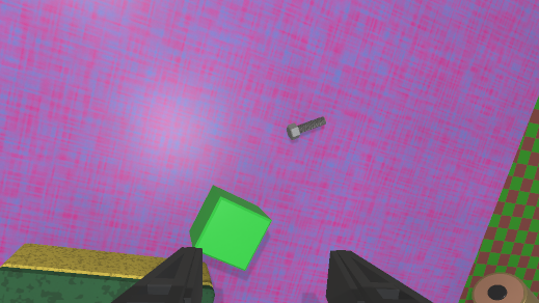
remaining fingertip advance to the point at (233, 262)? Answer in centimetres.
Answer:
5.3 cm.
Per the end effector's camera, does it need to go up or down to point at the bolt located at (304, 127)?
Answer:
Up.
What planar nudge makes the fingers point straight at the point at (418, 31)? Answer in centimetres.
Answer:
Right: 9.6 cm and up: 9.2 cm.
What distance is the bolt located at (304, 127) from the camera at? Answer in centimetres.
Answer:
19.8 cm.
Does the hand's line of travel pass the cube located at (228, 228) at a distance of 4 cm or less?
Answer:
Yes.
